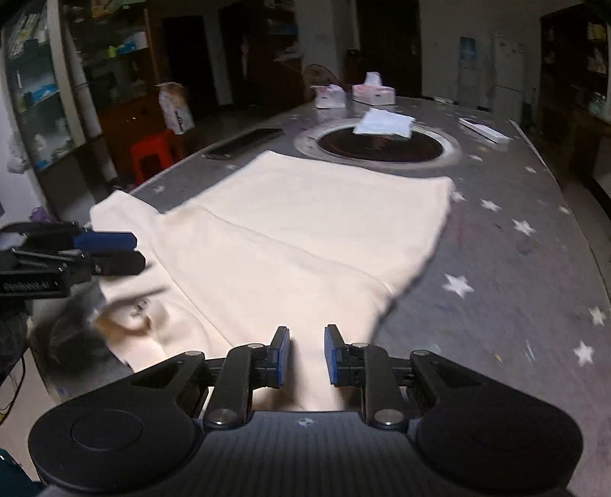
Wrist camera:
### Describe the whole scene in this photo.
A cream-coloured piece of cloth, apparently a garment, lies partly folded on a dark table, with a black gripper in the foreground and another black gripper reaching in from the left. Tissue packs and a few small items sit further back on the table. Behind it is a room with glass-fronted cabinets, a red stool and a pale refrigerator.

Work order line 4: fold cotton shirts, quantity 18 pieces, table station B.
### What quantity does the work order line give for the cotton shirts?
18 pieces

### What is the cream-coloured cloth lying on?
A dark grey table

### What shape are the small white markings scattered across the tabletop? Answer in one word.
Stars

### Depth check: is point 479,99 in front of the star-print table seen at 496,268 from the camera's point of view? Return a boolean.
False

